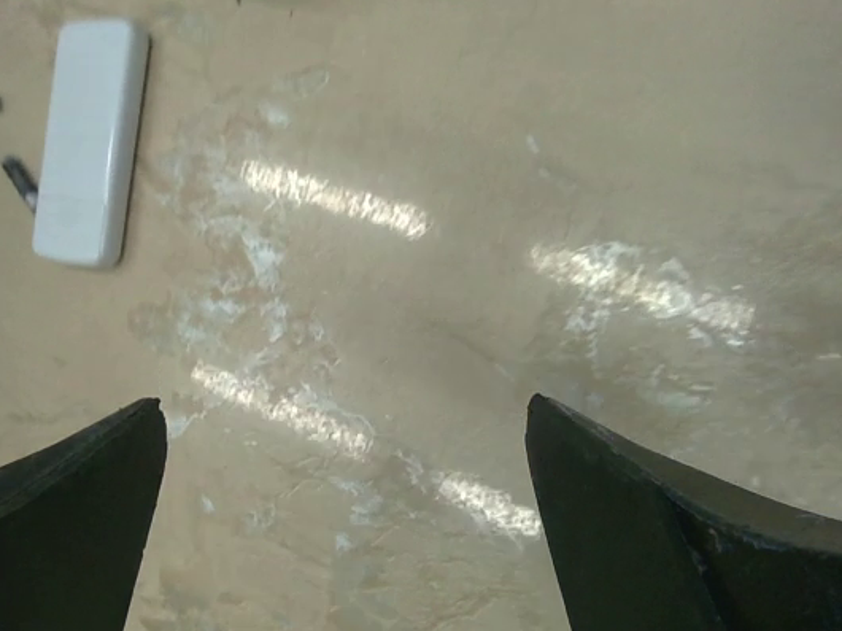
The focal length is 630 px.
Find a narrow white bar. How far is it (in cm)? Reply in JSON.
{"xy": [105, 51], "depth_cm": 33.1}
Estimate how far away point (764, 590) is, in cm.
6.3
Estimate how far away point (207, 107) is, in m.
0.328
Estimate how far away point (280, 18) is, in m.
0.313
